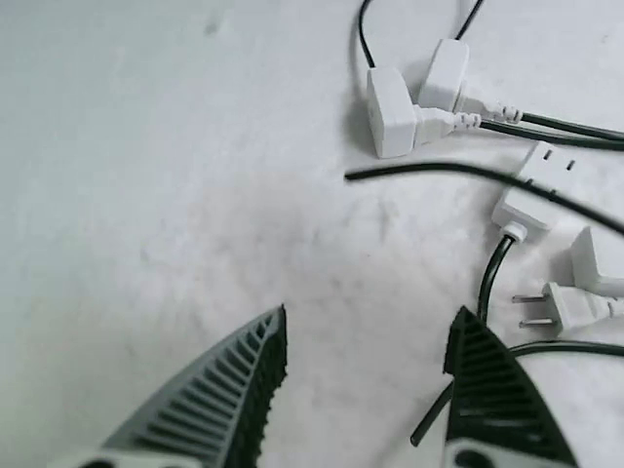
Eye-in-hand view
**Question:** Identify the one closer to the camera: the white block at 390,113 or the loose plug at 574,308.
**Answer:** The loose plug

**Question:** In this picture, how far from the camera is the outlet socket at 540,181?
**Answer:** Approximately 9 inches

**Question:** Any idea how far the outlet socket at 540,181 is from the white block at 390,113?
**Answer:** Approximately 3 inches

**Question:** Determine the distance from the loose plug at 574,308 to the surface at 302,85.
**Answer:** Approximately 8 inches

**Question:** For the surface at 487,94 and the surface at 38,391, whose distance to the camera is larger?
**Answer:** The surface at 487,94

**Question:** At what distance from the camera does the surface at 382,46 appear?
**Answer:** Approximately 12 inches

